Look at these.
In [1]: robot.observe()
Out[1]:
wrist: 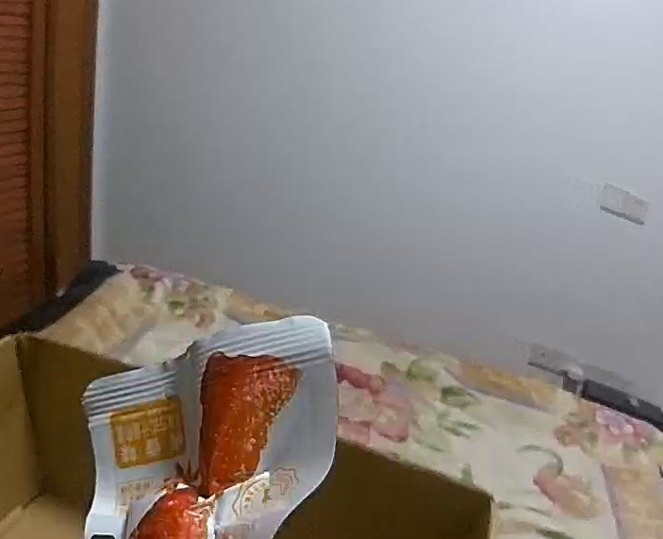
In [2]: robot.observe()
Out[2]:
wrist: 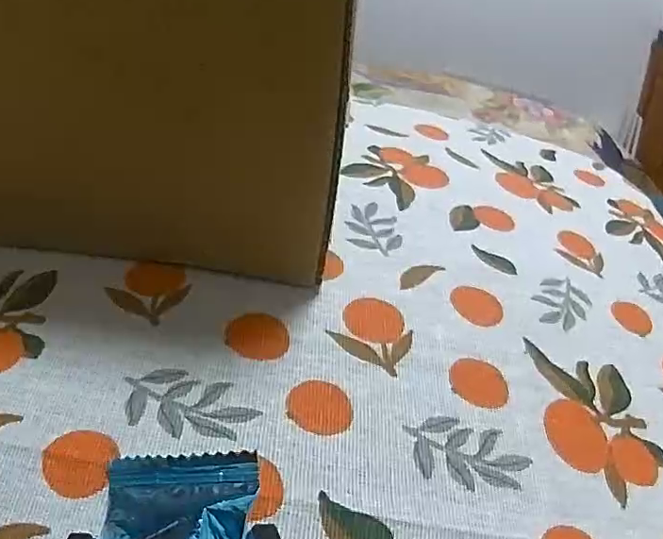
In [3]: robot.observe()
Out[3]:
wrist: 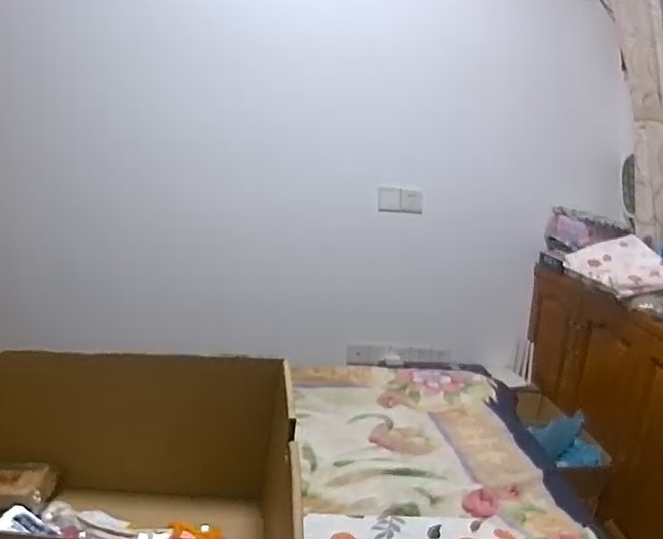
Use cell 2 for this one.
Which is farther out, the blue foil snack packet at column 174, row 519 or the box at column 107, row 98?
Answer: The box is deeper.
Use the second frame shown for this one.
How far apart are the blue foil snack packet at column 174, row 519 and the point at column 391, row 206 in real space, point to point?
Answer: Close to 0.2 m.
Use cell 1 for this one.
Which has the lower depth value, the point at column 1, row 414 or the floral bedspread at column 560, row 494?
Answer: The point at column 1, row 414 is closer to the camera.
